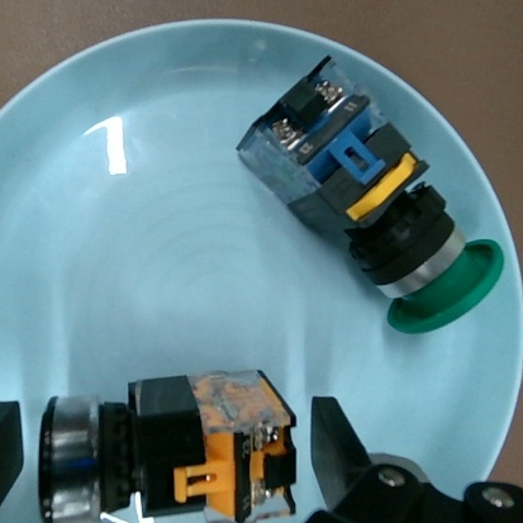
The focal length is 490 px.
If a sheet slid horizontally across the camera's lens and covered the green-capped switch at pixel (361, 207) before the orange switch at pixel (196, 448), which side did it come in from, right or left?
right
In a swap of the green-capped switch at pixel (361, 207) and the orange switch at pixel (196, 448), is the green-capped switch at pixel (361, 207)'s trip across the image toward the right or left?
left
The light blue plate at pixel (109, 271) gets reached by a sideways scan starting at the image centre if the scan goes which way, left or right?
left
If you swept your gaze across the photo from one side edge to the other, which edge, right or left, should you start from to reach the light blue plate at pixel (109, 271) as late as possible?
right
